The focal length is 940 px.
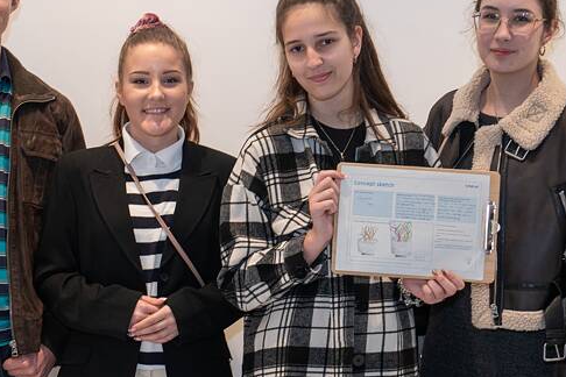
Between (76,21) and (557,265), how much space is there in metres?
2.14

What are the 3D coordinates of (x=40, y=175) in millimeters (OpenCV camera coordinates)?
(-715, -39, 2763)

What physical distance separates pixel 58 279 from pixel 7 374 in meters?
0.34

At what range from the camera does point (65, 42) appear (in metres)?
3.68

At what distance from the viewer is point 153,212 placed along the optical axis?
2.63 metres

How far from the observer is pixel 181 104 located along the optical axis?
270 cm

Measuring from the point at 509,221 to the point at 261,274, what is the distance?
0.65 meters

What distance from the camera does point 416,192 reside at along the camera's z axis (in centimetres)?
229

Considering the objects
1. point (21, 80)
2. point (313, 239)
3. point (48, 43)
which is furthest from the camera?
point (48, 43)

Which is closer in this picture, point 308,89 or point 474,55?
point 308,89

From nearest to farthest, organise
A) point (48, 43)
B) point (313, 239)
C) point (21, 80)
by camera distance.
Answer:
point (313, 239), point (21, 80), point (48, 43)

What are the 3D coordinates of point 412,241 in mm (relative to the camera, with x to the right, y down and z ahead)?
(314, 129, 2286)

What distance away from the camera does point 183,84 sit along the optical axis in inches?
106

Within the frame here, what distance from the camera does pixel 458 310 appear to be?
97.9 inches

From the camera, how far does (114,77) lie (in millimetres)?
3690

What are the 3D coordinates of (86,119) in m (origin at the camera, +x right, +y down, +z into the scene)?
(-0.77, -0.27, 3.71)

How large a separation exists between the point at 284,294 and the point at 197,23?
164cm

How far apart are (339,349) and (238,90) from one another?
166cm

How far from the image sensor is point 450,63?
377 centimetres

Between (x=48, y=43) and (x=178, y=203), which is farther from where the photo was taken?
(x=48, y=43)

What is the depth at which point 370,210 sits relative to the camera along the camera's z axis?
2.27 m

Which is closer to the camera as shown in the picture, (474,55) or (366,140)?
(366,140)

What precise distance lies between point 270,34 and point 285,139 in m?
1.39
